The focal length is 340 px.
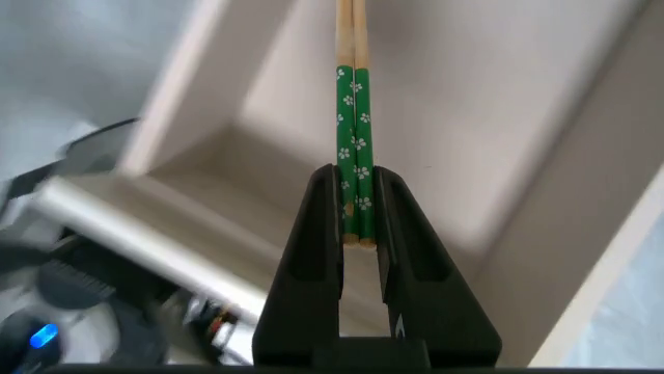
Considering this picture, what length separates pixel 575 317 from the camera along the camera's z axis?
9.83 inches

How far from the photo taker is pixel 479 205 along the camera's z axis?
1.287ft

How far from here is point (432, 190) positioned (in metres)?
0.39

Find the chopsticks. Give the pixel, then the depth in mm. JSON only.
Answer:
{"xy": [353, 125], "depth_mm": 134}

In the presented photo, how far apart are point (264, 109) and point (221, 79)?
9.3 cm

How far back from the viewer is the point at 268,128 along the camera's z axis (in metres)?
0.39

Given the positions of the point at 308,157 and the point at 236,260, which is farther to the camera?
the point at 308,157

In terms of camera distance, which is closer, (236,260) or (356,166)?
(356,166)

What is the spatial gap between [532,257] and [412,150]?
0.16 meters

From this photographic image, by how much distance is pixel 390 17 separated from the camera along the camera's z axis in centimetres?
37.5

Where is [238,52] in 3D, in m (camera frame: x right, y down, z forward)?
(-0.081, -0.117, 0.297)

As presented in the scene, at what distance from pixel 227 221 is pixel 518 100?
0.34 m

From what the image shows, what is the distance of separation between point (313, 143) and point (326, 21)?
0.437 feet

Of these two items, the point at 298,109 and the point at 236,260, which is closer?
the point at 236,260

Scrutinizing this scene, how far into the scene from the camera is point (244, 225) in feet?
0.95

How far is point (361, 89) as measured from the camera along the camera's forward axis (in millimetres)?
139

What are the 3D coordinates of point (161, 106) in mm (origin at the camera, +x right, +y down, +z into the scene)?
(-121, -57, 241)

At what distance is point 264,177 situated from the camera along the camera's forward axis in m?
0.39
